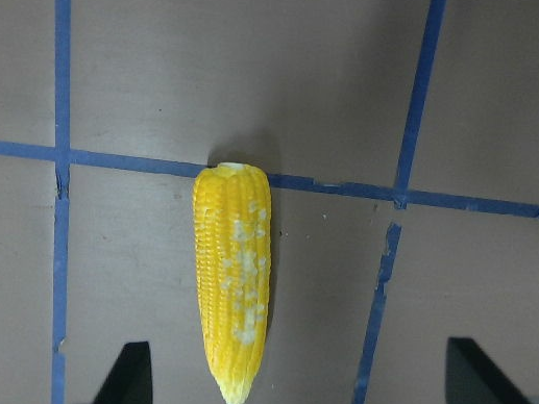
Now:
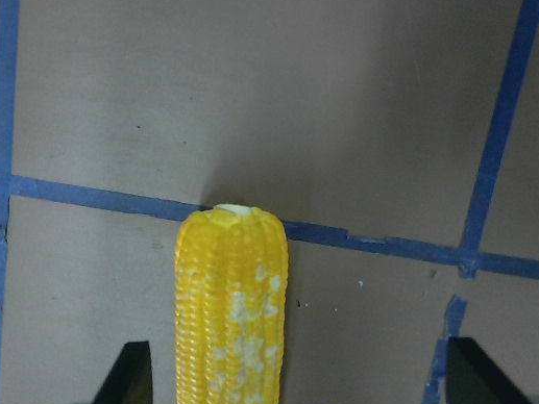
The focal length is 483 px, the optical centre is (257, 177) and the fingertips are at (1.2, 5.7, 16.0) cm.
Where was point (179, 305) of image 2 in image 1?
[198, 233]
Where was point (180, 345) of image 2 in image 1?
[200, 261]
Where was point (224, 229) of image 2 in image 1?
[226, 179]
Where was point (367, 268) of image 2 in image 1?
[329, 205]
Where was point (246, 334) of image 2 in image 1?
[244, 249]
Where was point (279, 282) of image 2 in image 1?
[265, 214]
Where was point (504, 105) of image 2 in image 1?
[420, 83]
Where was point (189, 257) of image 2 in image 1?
[203, 199]
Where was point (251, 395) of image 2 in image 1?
[250, 291]
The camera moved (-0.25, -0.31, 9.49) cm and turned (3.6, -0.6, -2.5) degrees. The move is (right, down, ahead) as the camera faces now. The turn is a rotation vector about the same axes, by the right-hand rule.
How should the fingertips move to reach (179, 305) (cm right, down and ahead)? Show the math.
In image 1: (198, 233)
Lens distortion: small
Without the rotation = (198, 233) rotated by (-3.6, 0.6, 2.5) degrees = (200, 261)
Shift in y = 261 − 305 = -44 px
Pixels from centre = 261 − 177 = 84 px
Depth = (focal length × move down − pixels from centre × move ahead) ÷ shift = (483 × (-0.31) − 84 × 9.49) ÷ (-44) = (-149.73 − 797.16) ÷ (-44) = -946.89 ÷ (-44) = 21.5 cm
Right of the camera = (x − centre x) × depth ÷ focal length = (179 − 257) × 21.5 ÷ 483 = -3.5 cm
Down from the camera = (y − centre y) × depth ÷ focal length = (305 − 177) × 21.5 ÷ 483 = 5.7 cm
From the fingertips = (right, down, depth) − fingertips = (-3.5, 5.7, 21.5) − (1.2, 5.7, 16.0) = (-4.7, 0.0, 5.5) cm
Between the fingers? no
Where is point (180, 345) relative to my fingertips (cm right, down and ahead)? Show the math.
In image 1: (200, 261)
Lens distortion: small
Without the rotation = (200, 261) rotated by (-3.6, 0.6, 2.5) degrees = (200, 290)
Shift in y = 290 − 345 = -55 px
Pixels from centre = 290 − 177 = 113 px
Depth = (focal length × move down − pixels from centre × move ahead) ÷ shift = (483 × (-0.31) − 113 × 9.49) ÷ (-55) = (-149.73 − 1072.37) ÷ (-55) = -1222.1 ÷ (-55) = 22.2 cm
Right of the camera = (x − centre x) × depth ÷ focal length = (180 − 257) × 22.2 ÷ 483 = -3.5 cm
Down from the camera = (y − centre y) × depth ÷ focal length = (345 − 177) × 22.2 ÷ 483 = 7.7 cm
From the fingertips = (right, down, depth) − fingertips = (-3.5, 7.7, 22.2) − (1.2, 5.7, 16.0) = (-4.7, 2.0, 6.2) cm
Between the fingers? no
